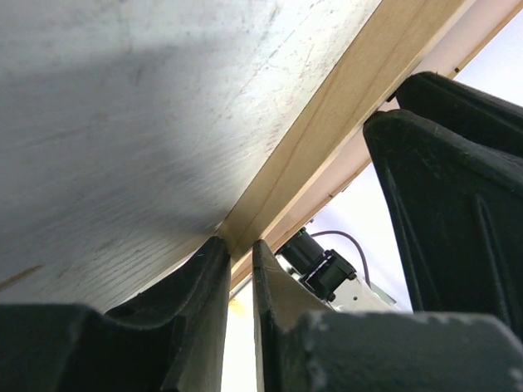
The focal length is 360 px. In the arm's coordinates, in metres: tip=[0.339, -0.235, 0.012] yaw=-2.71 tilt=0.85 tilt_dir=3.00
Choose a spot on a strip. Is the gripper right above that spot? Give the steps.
Strip: pixel (331, 100)
Where the gripper would land: (237, 244)
Error right in the picture ≈ 0.044 m
Error up in the picture ≈ 0.057 m
Picture right, in the arm's axes = (cos(yaw), sin(yaw)) = (cos(-2.71), sin(-2.71)) = (-0.908, -0.418)
Picture up, in the arm's axes = (-sin(yaw), cos(yaw)) = (0.418, -0.908)
Move = error right × picture right + error up × picture up = 0.044 × (-0.908, -0.418) + 0.057 × (0.418, -0.908) = (-0.016, -0.070) m
Goal = tip + move = (0.339, -0.235) + (-0.016, -0.070) = (0.323, -0.305) m
Length of the move = √((-0.016)² + (-0.070)²) = 0.072 m
Lined up (within 0.02 m)? 0.072 ≥ 0.02, so no
